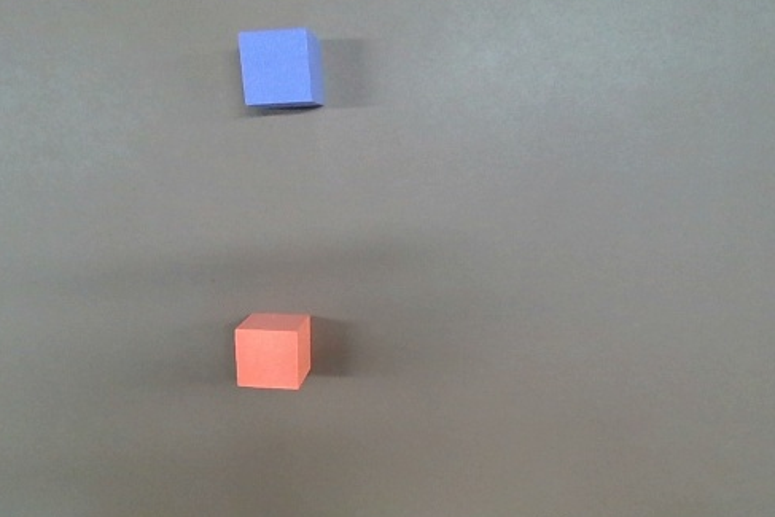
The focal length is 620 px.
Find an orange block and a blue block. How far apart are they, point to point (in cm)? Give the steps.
Orange block: pixel (271, 339), depth ≈ 59.9 cm
Blue block: pixel (282, 59), depth ≈ 52.7 cm
Gap across the image ≈ 24.5 cm
Depth gap = 59.9 - 52.7 = 7.2 cm
Total distance = sqrt(gap across the image^2 + depth gap^2) = sqrt(24.5^2 + 7.2^2) = 25.5 cm
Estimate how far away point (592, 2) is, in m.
0.55
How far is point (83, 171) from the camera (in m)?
0.63
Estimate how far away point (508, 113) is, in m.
0.58
